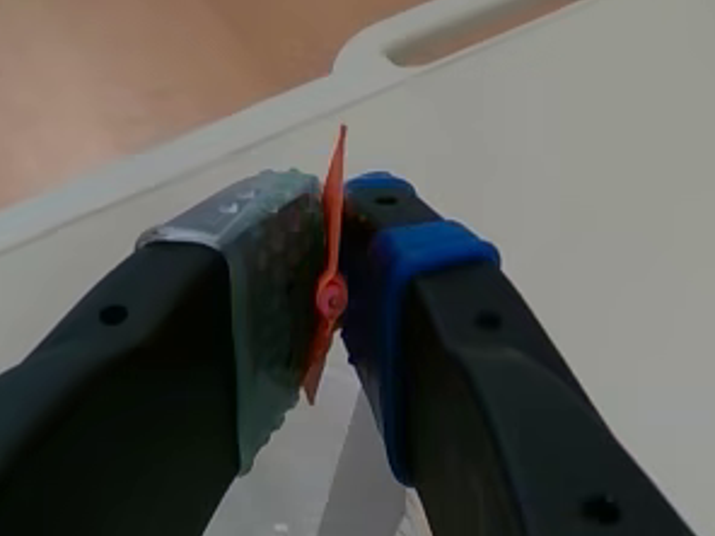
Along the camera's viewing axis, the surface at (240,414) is 110 millimeters out.
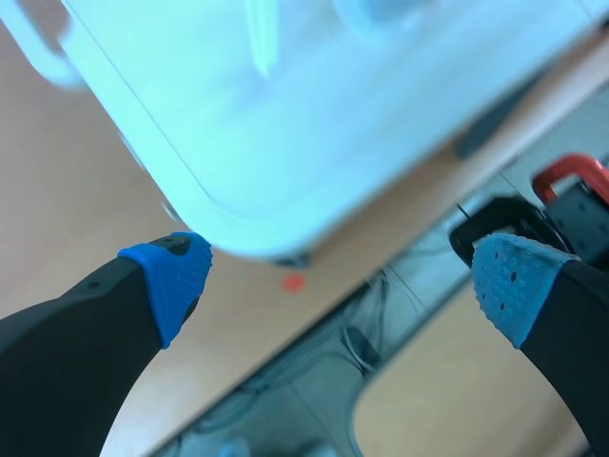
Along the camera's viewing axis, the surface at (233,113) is 226 millimeters out.
